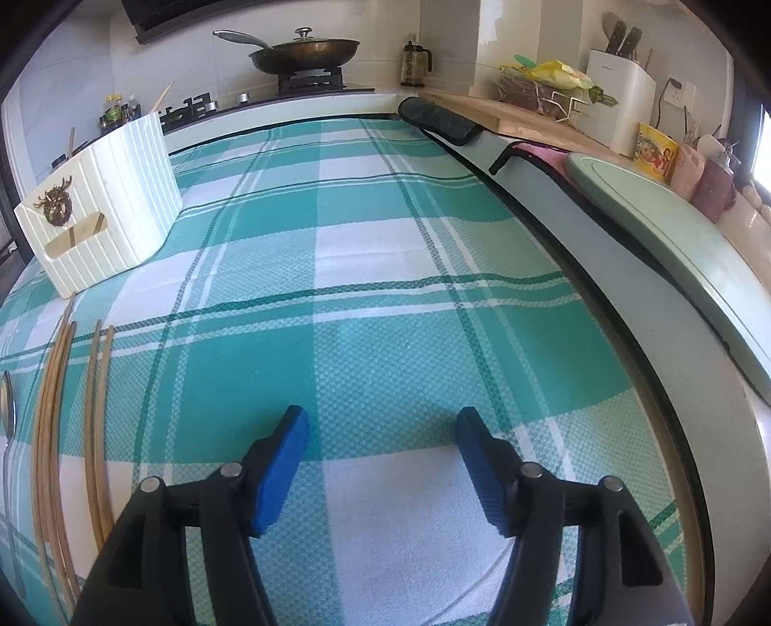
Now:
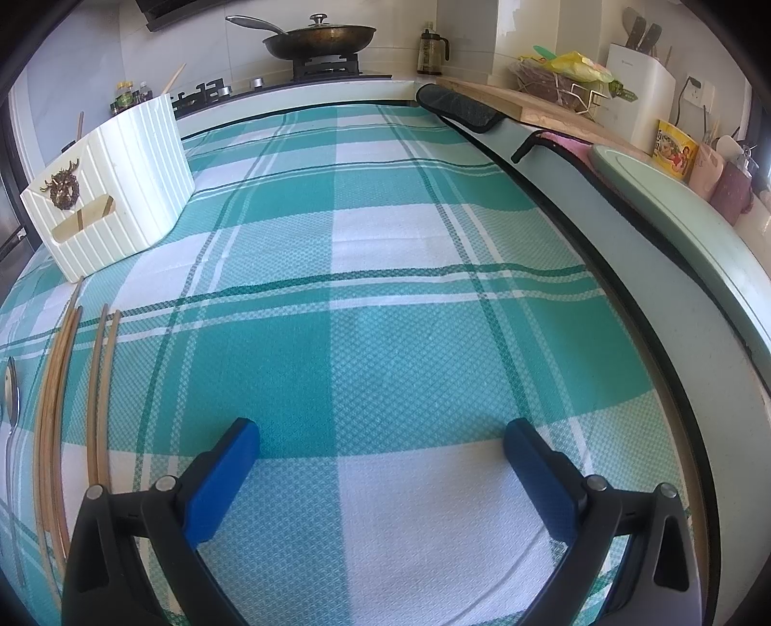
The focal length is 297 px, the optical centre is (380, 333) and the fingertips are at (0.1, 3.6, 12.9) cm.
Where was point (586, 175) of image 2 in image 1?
[560, 183]
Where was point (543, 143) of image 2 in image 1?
[519, 154]
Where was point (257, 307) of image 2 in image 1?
[245, 322]
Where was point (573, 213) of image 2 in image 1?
[549, 221]
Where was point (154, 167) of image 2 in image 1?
[143, 185]
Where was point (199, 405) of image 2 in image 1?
[192, 415]
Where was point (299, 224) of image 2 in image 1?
[284, 241]
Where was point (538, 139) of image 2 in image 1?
[515, 150]
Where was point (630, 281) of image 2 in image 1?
[605, 285]
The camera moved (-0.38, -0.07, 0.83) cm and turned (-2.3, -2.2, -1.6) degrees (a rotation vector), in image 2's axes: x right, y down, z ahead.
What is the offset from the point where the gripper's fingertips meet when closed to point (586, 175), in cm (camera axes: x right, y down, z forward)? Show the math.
Same point in image 1: (560, 183)
Lens distortion: too large to triangulate
Depth by eye ≈ 14.3 cm
Right of the camera ≈ 13.9 cm
Down from the camera ≈ -10.7 cm
From the fingertips = (right, down, depth) − fingertips = (13.9, -10.7, 14.3) − (0.1, 3.6, 12.9) = (13.8, -14.3, 1.4) cm
Between the fingers? no
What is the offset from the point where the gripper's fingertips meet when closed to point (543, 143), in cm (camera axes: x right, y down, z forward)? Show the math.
Same point in image 1: (519, 154)
Lens distortion: too large to triangulate
Depth by eye ≈ 17.7 cm
Right of the camera ≈ 13.3 cm
Down from the camera ≈ -15.4 cm
From the fingertips = (right, down, depth) − fingertips = (13.3, -15.4, 17.7) − (0.1, 3.6, 12.9) = (13.2, -19.0, 4.8) cm
Between the fingers? no
